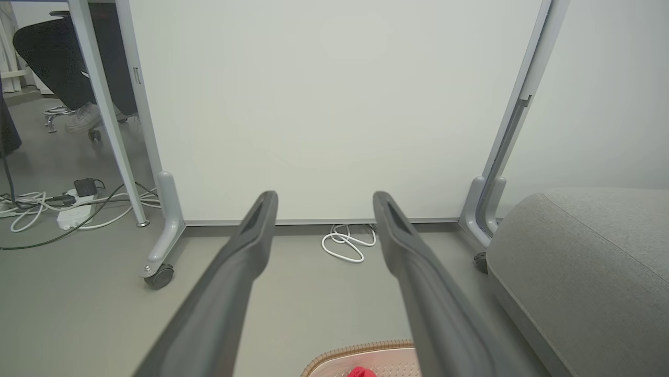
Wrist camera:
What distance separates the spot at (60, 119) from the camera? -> About 1.736 m
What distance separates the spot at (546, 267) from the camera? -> About 0.477 m
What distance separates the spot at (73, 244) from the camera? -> About 0.751 m
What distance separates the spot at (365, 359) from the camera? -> About 0.406 m
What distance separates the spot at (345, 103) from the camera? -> About 0.666 m
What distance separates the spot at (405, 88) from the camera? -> About 0.665 m
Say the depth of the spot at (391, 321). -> About 0.616 m
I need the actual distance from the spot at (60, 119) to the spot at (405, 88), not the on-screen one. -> About 2.421 m
